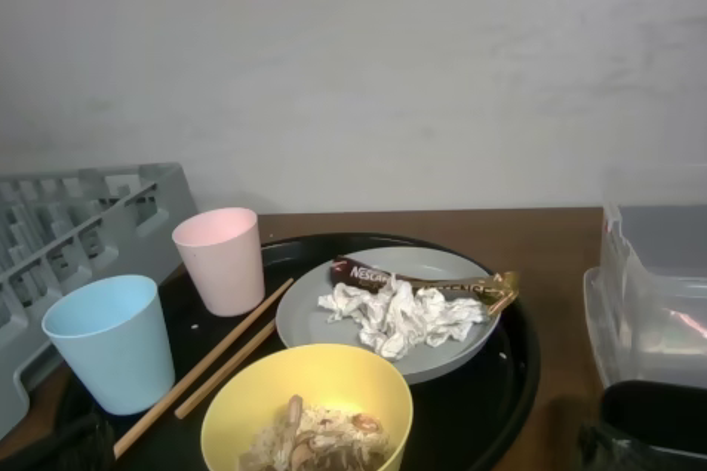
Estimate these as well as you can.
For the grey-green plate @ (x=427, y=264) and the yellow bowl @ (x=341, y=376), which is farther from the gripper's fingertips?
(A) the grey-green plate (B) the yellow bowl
(A)
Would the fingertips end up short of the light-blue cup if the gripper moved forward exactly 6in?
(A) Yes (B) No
(A)
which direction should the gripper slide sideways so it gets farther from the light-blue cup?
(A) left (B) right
(B)
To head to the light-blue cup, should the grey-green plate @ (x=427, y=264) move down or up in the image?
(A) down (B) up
(A)
